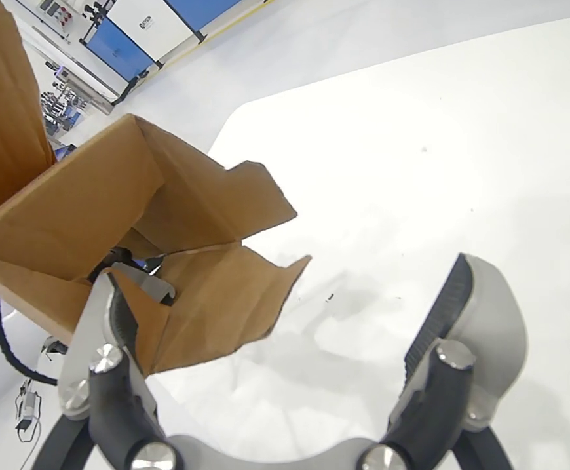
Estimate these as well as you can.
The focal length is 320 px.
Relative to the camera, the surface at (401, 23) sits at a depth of 1.866 meters.
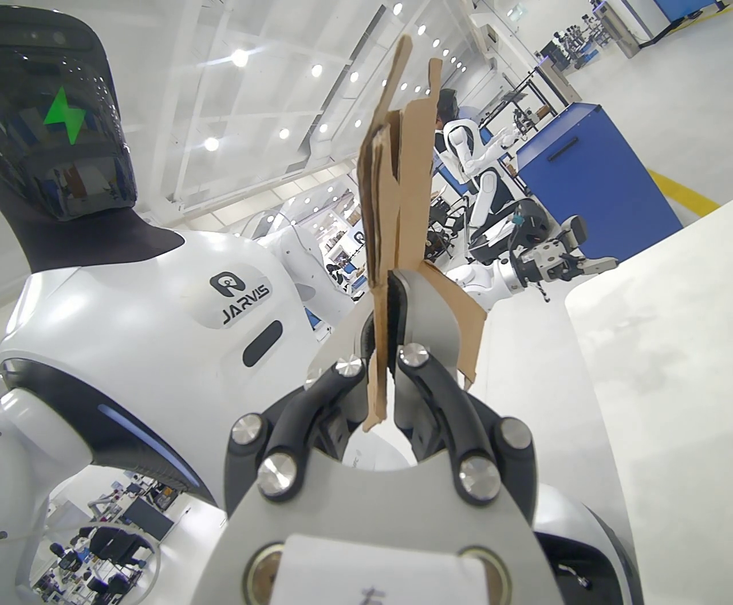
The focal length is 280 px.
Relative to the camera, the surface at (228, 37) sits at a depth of 3.273 meters.
